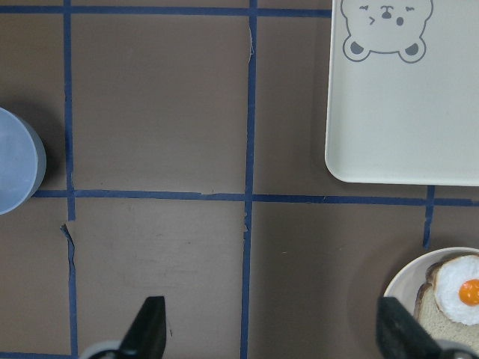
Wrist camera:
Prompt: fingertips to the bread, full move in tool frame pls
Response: 26.0 cm right; 18.0 cm down; 29.7 cm forward

